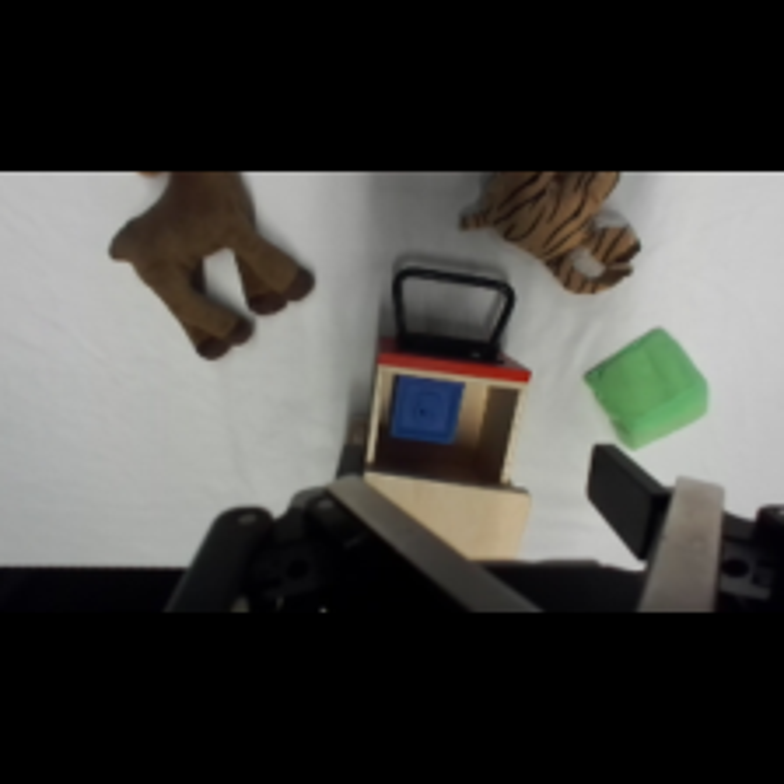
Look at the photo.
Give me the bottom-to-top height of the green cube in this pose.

Approx. 4.5 cm.

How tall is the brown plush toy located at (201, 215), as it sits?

Approx. 4.7 cm.

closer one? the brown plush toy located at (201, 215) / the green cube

The brown plush toy.

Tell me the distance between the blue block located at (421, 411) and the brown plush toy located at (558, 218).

Approx. 18.0 cm.

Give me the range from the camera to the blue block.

Approx. 36.3 cm.

